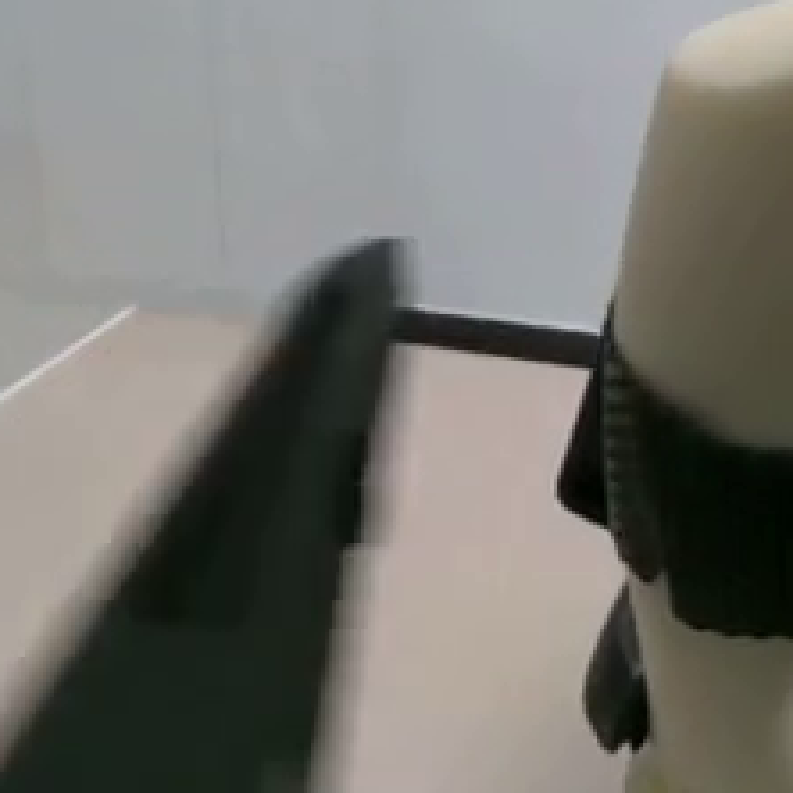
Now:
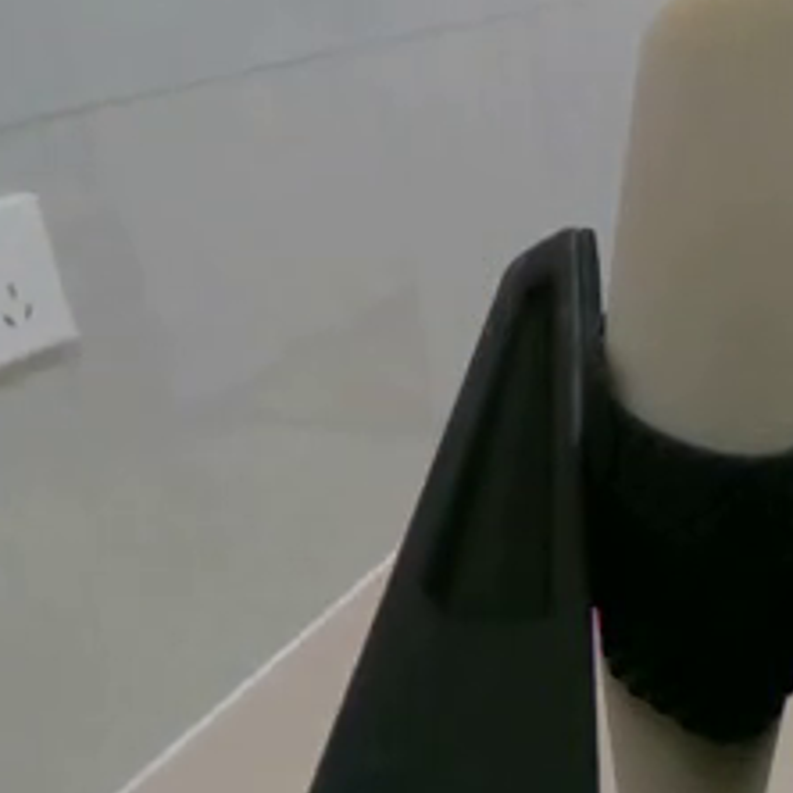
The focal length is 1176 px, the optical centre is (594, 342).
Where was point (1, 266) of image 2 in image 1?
out of view
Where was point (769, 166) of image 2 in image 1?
moved
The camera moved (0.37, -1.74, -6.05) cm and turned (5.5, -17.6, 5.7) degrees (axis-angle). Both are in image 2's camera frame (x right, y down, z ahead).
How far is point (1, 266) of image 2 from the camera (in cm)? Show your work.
Same point in image 1: out of view, so can't triangulate
Depth by eye: about 66.5 cm
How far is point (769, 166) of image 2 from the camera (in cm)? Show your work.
Same point in image 1: it moved, so can't triangulate
Depth by eye: about 7.9 cm
